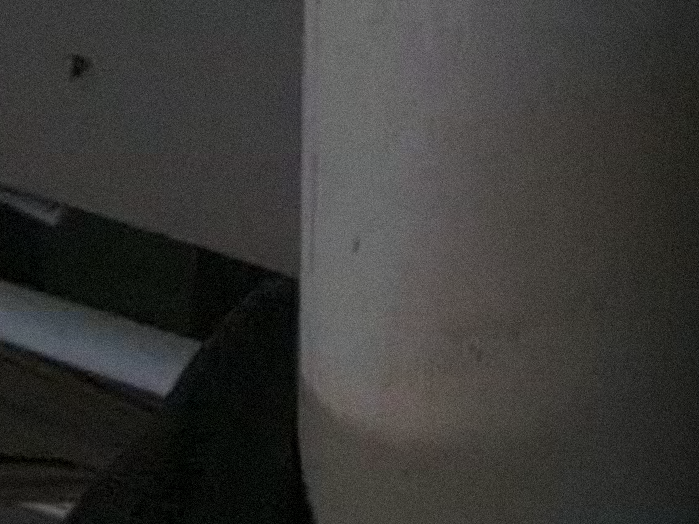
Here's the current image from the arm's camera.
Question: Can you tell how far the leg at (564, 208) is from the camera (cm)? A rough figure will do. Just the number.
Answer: 6

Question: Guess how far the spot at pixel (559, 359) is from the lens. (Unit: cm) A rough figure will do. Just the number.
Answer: 6

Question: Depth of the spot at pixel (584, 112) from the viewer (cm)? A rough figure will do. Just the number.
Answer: 6

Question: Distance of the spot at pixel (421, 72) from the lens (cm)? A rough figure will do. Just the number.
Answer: 6

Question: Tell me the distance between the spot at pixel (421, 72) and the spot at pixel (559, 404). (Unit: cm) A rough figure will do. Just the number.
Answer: 2

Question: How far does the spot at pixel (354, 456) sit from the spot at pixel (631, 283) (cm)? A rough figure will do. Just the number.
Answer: 2

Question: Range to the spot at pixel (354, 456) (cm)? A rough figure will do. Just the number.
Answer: 7

